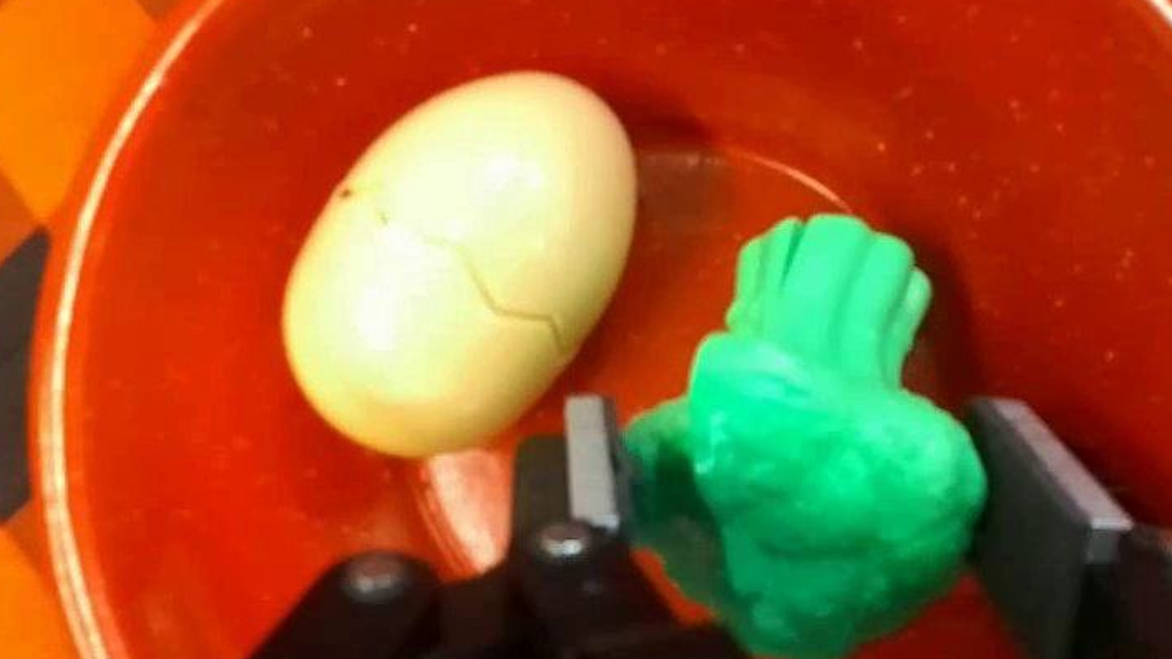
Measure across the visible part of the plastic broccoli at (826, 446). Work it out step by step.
Physical size ≈ 4.0 cm
Edge pixels: (693, 361), (970, 539)
Size in the image = √((970 − 693)² + (539 − 361)²) = 329 px
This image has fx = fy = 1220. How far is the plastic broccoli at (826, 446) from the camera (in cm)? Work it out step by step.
Depth = focal length × physical size ÷ size in the image = 1220 × 4.0 ÷ 329 = 14.8 cm
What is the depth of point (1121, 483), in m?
0.16
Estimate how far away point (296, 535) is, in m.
0.19
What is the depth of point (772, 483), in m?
0.15
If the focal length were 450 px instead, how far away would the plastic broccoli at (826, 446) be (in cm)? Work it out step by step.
Depth = focal length × physical size ÷ size in the image = 450 × 4.0 ÷ 329 = 5.5 cm
